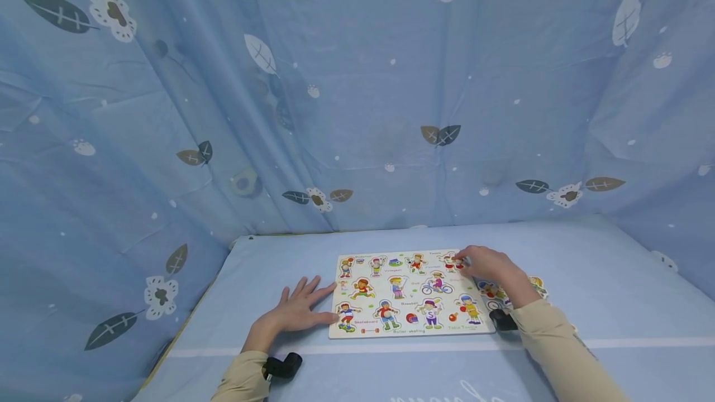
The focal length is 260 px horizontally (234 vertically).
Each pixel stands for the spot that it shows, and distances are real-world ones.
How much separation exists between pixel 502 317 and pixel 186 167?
0.692 m

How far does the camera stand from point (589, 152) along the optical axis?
22.37 inches

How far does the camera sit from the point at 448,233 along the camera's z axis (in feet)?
2.577

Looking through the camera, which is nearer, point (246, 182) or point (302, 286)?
point (302, 286)

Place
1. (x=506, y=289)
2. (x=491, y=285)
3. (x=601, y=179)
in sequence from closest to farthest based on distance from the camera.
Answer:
(x=506, y=289) → (x=491, y=285) → (x=601, y=179)

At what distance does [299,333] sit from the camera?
493mm

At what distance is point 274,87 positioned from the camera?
0.529 m

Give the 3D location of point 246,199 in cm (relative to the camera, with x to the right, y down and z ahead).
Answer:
(-29.8, -0.5, 69.4)

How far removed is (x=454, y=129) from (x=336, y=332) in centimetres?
49.9

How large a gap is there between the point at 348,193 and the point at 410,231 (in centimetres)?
27.1

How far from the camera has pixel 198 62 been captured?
1.652ft

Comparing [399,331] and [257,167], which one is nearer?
[399,331]

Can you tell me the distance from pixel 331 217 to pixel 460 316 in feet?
1.317

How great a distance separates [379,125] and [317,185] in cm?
23.9

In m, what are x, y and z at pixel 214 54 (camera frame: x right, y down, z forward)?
(-0.271, -0.303, 0.491)

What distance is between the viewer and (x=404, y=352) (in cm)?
44.6

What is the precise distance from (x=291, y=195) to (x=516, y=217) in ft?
1.953

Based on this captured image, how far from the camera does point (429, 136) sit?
549mm

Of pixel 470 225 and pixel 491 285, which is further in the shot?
pixel 470 225

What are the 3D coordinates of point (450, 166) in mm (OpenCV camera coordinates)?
(207, -90, 604)

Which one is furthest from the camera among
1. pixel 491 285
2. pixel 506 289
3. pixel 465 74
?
pixel 491 285

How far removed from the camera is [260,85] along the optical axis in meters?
0.521

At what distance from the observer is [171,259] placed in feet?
1.713
